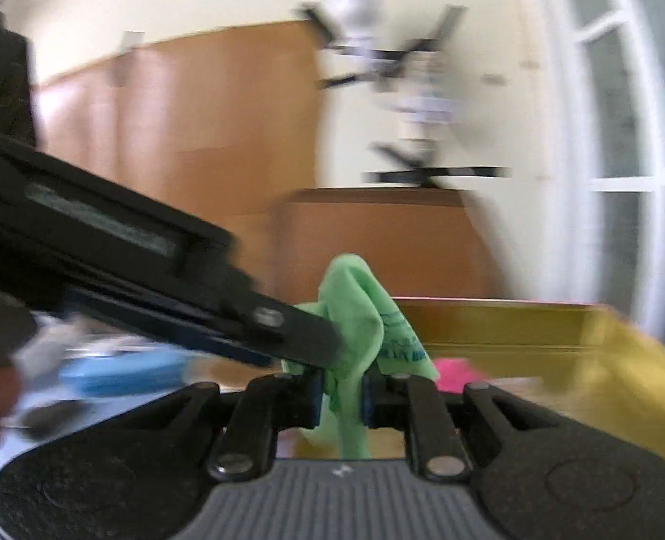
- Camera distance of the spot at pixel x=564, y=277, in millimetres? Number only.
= 560
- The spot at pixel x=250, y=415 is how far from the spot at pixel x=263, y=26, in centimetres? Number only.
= 58.5
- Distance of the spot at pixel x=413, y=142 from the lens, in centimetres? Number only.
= 49.3
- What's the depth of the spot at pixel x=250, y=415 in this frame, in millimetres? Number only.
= 72
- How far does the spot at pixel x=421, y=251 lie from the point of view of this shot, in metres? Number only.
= 0.482
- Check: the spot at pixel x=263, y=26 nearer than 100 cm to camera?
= Yes.
